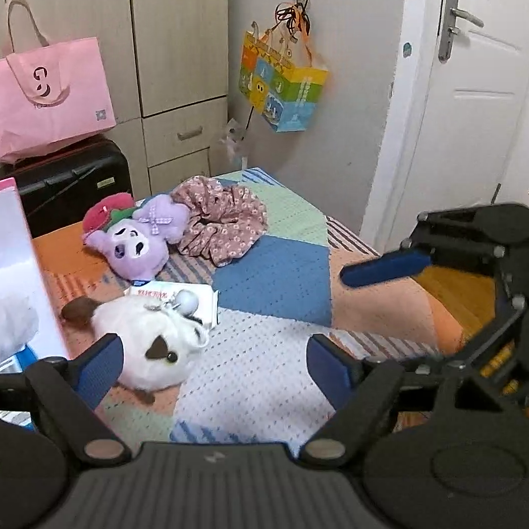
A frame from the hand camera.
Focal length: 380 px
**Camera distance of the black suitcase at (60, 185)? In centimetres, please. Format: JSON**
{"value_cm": 83.5}

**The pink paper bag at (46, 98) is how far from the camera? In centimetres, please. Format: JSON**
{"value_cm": 79.0}

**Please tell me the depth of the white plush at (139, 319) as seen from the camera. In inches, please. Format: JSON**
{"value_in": 10.4}

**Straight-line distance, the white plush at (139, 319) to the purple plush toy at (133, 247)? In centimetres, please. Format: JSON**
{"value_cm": 12.3}

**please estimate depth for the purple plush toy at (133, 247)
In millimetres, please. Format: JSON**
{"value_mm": 372}

